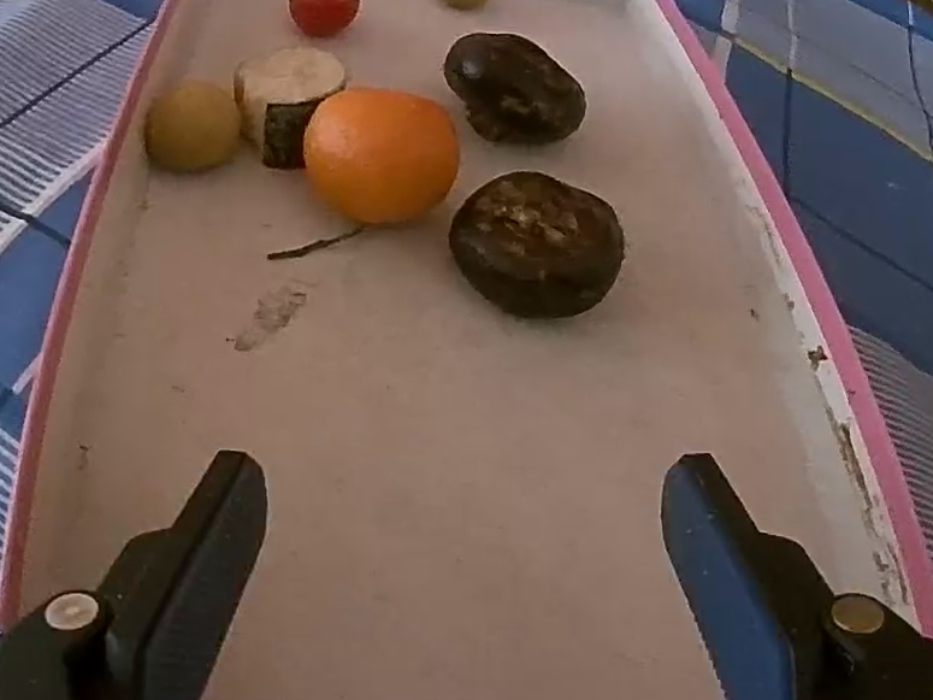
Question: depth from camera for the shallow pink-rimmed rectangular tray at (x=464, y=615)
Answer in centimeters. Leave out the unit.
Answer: 14.3

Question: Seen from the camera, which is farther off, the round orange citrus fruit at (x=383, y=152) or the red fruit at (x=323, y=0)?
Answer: red fruit

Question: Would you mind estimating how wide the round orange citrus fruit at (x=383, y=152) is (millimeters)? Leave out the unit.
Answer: 40

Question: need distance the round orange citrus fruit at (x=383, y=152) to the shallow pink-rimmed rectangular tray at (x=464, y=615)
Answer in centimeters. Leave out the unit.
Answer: 11.2

